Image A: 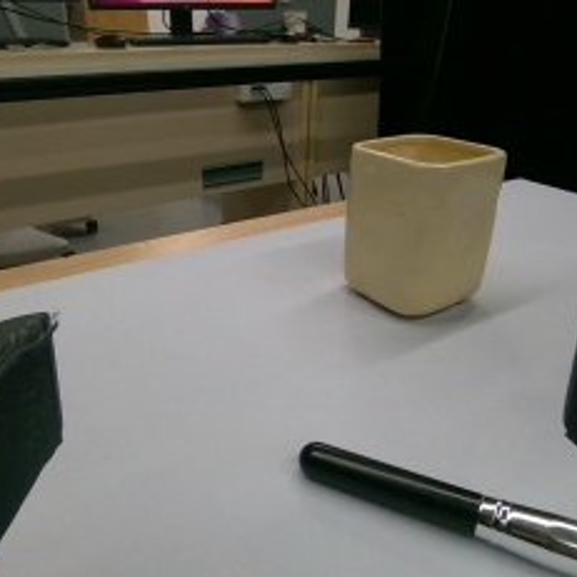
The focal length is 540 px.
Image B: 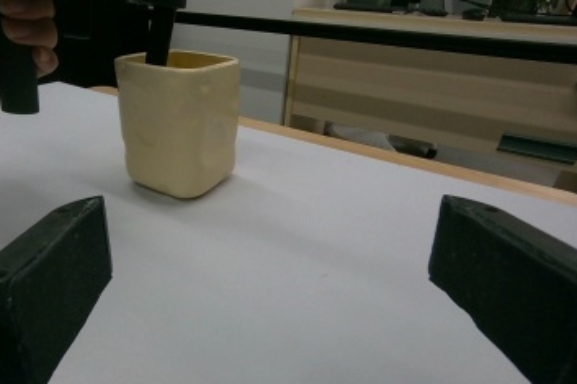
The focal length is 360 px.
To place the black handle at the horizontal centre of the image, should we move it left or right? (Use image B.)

Right.

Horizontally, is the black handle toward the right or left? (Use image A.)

Right.

